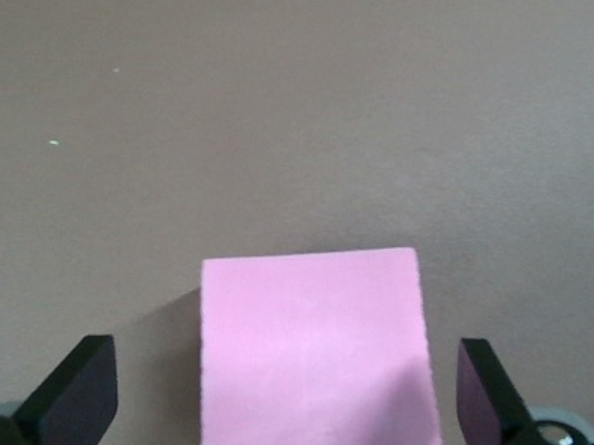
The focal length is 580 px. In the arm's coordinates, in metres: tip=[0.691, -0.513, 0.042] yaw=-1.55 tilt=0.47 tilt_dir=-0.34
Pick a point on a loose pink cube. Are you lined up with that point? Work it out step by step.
Loose pink cube: pixel (315, 372)
Where the gripper would land: (286, 371)
Error right in the image ≈ 0.006 m
Error up in the image ≈ 0.000 m
Image right, in the arm's axes = (cos(yaw), sin(yaw)) = (cos(-1.55), sin(-1.55)) = (0.021, -1.000)
Image up, in the arm's axes = (-sin(yaw), cos(yaw)) = (1.000, 0.021)
Move = error right × image right + error up × image up = 0.006 × (0.021, -1.000) + 0.000 × (1.000, 0.021) = (0.000, -0.006) m
Goal = tip + move = (0.691, -0.513) + (0.000, -0.006) = (0.691, -0.519) m
Length of the move = √(0.000² + (-0.006)²) = 0.006 m
Lined up (within 0.02 m)? 0.006 < 0.02, so yes
